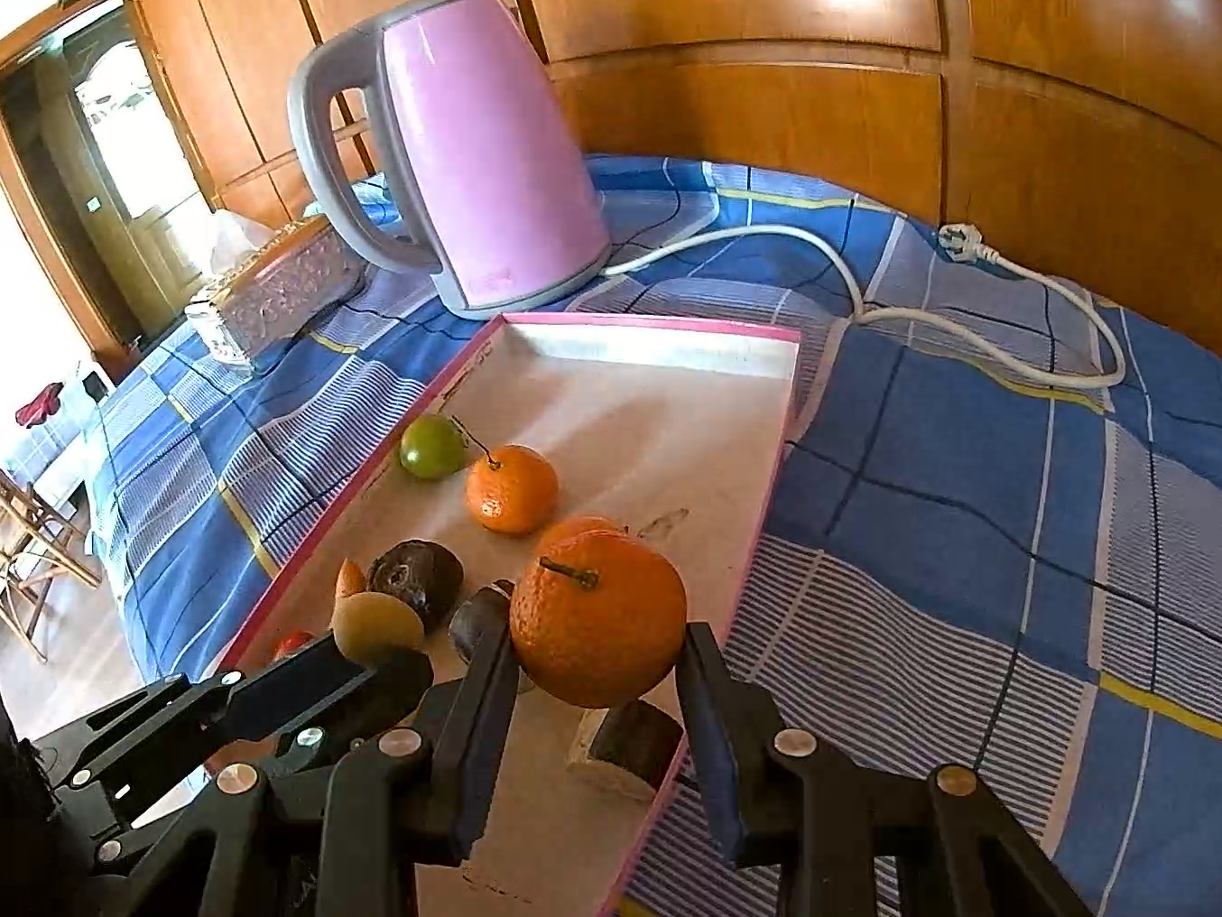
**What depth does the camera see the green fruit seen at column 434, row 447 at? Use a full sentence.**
Seen from the camera, the green fruit seen at column 434, row 447 lies at a depth of 0.265m.

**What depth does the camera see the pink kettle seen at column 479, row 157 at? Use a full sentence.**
Seen from the camera, the pink kettle seen at column 479, row 157 lies at a depth of 0.303m.

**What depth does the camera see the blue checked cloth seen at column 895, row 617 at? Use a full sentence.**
Seen from the camera, the blue checked cloth seen at column 895, row 617 lies at a depth of 0.185m.

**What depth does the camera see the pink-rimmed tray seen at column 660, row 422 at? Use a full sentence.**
Seen from the camera, the pink-rimmed tray seen at column 660, row 422 lies at a depth of 0.272m.

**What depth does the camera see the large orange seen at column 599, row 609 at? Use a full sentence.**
Seen from the camera, the large orange seen at column 599, row 609 lies at a depth of 0.104m.

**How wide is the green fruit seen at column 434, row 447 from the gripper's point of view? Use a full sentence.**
For the green fruit seen at column 434, row 447, the width is 0.035m.

